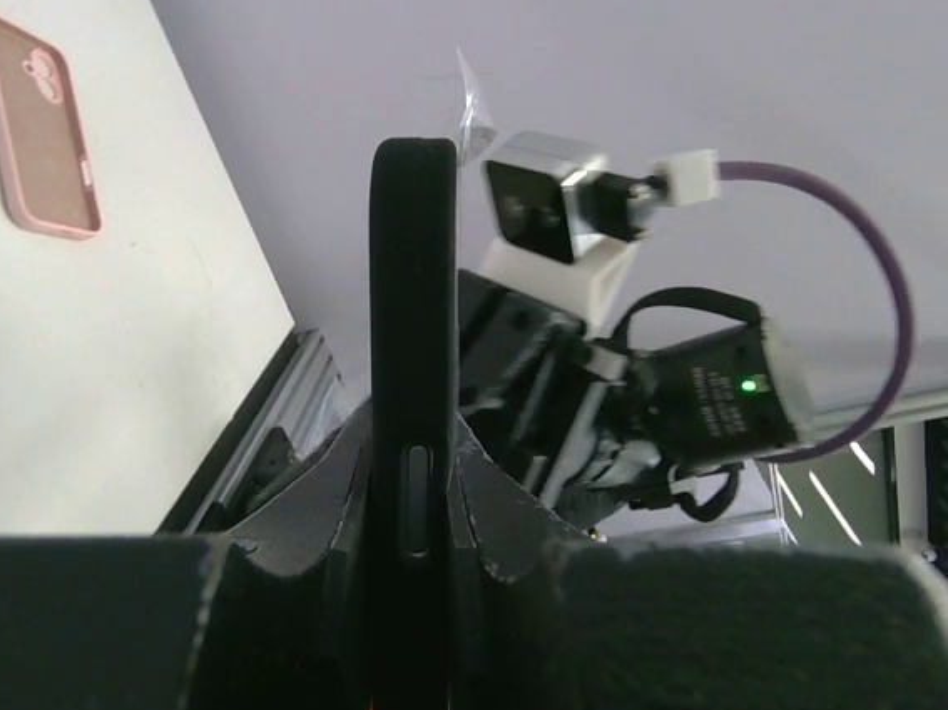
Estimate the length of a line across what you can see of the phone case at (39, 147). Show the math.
Actual size ≈ 15.4 cm
Endpoints: (14, 26), (58, 235)
Size in pixels = √((58 − 14)² + (235 − 26)²) = 214 px
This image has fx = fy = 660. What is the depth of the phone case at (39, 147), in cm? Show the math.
Distance = focal length × actual size / size in pixels = 660 × 15.4 / 214 = 47.5 cm
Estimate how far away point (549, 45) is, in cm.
67.2
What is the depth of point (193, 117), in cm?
67.6
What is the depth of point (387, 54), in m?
0.697
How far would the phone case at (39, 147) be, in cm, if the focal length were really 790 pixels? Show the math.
Distance = focal length × actual size / size in pixels = 790 × 15.4 / 214 = 56.9 cm
